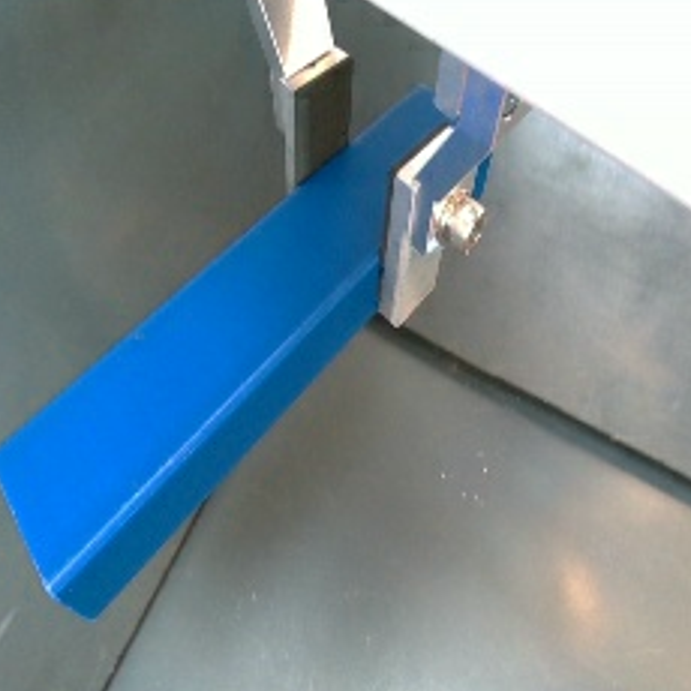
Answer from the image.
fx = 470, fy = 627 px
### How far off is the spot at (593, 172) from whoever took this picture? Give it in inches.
10.0 in

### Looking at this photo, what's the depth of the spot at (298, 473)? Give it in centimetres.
26.4 cm

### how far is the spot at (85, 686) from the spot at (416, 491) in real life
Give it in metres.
0.175 m

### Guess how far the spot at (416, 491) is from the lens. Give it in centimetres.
26.2 cm

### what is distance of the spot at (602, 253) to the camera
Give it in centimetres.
25.7 cm

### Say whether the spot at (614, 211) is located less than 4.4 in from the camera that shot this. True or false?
false

